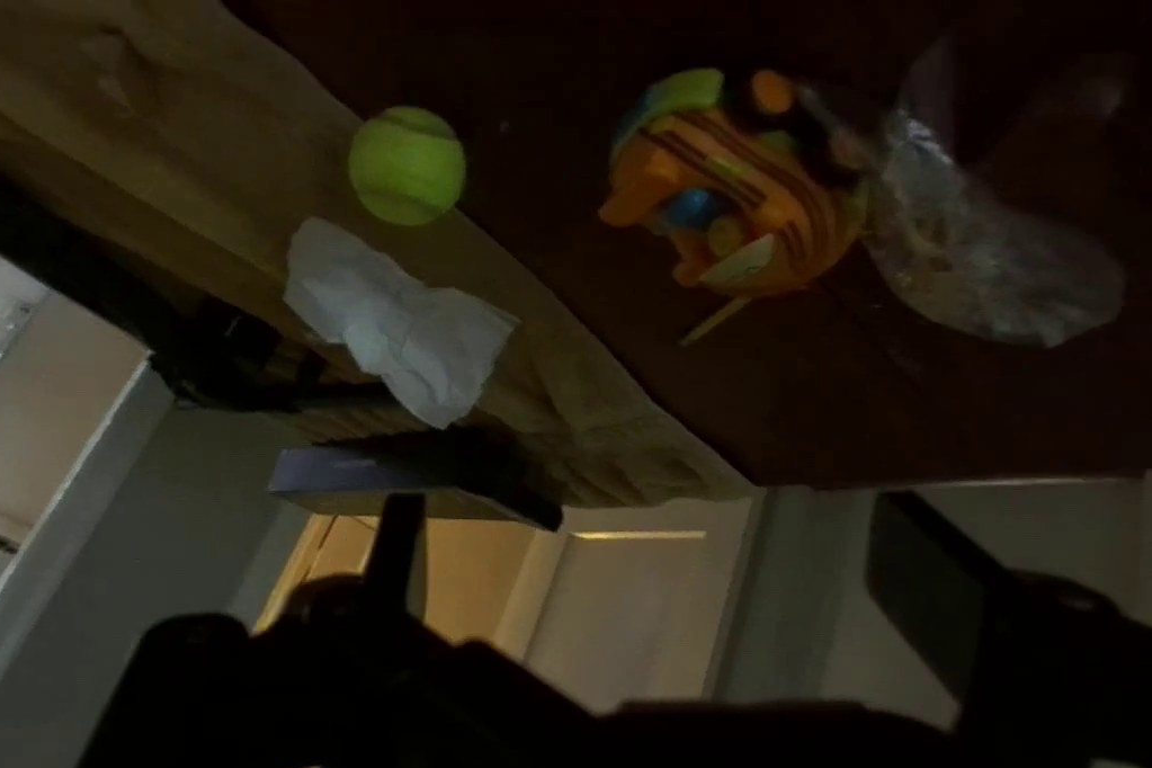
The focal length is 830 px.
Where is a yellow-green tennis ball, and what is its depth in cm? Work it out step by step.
Pixel: (409, 164)
Opposite edges: (347, 166), (465, 166)
Size in pixels = 465 - 347 = 118 px
Real size ≈ 6.3 cm
Depth = focal length × real size / size in pixels = 830 × 6.3 / 118 = 44.3 cm
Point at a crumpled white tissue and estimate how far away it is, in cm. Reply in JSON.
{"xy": [401, 321], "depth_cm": 59.4}
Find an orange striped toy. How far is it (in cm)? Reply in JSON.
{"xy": [739, 186], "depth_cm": 35.4}
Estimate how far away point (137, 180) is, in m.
0.60
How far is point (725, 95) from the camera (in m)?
0.36
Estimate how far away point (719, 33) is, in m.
0.35
